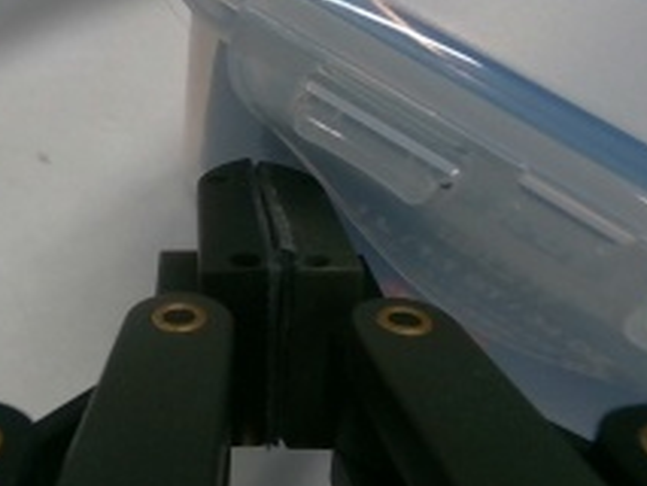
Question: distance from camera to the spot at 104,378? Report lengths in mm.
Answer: Approx. 64 mm

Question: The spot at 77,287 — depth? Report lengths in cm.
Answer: Approx. 12.1 cm

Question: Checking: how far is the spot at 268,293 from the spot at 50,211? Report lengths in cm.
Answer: Approx. 6.5 cm

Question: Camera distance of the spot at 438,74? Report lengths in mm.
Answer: Approx. 87 mm

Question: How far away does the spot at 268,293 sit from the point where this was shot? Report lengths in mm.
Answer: Approx. 83 mm

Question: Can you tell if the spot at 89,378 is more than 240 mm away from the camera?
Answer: No

